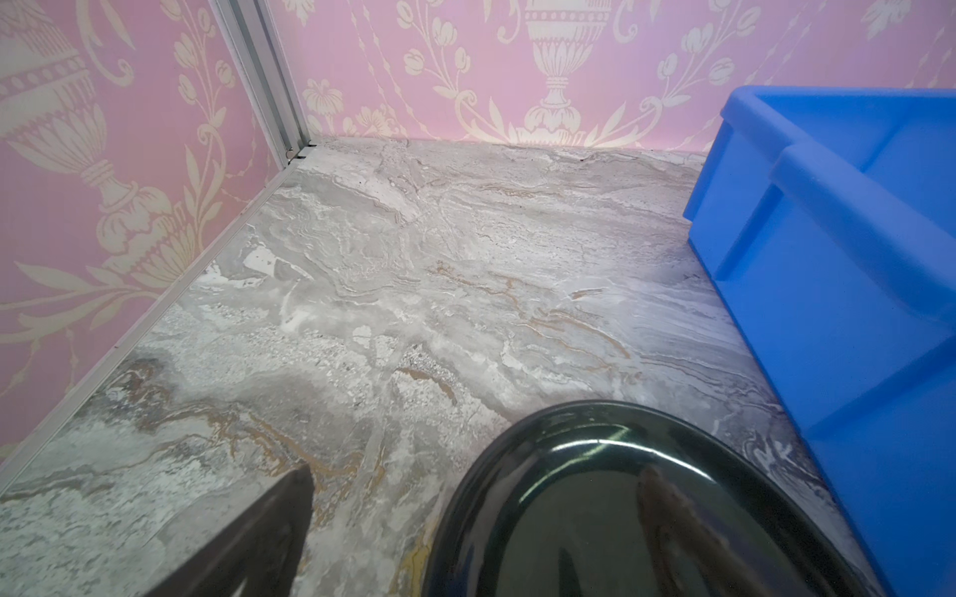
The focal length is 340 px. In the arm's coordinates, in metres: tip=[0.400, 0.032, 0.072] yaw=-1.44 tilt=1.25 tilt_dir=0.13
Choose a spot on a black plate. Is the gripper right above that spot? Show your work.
Black plate: pixel (605, 500)
Spot straight below the gripper: (469, 531)
Offset right in the image ~ 0.058 m
Offset up in the image ~ 0.013 m
Image right, in the arm's axes = (cos(yaw), sin(yaw)) = (cos(-1.44), sin(-1.44)) = (0.130, -0.991)
Image up, in the arm's axes = (-sin(yaw), cos(yaw)) = (0.991, 0.130)
Move = offset right * image right + offset up * image up = 0.058 * (0.130, -0.991) + 0.013 * (0.991, 0.130) = (0.020, -0.056) m
New position = tip + move = (0.400, 0.032) + (0.020, -0.056) = (0.420, -0.024) m
Length of the move = sqrt(0.020**2 + (-0.056)**2) = 0.059 m
Lined up (within 0.02 m)? 0.059 >= 0.02, so no
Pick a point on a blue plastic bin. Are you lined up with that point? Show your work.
Blue plastic bin: pixel (821, 208)
Spot straight below the gripper: (469, 531)
Offset right in the image ~ 0.137 m
Offset up in the image ~ 0.084 m
Image right, in the arm's axes = (cos(yaw), sin(yaw)) = (cos(-1.44), sin(-1.44)) = (0.130, -0.991)
Image up, in the arm's axes = (-sin(yaw), cos(yaw)) = (0.991, 0.130)
Move = offset right * image right + offset up * image up = 0.137 * (0.130, -0.991) + 0.084 * (0.991, 0.130) = (0.101, -0.125) m
New position = tip + move = (0.400, 0.032) + (0.101, -0.125) = (0.501, -0.093) m
Length of the move = sqrt(0.101**2 + (-0.125)**2) = 0.161 m
Lined up (within 0.02 m)? 0.161 >= 0.02, so no
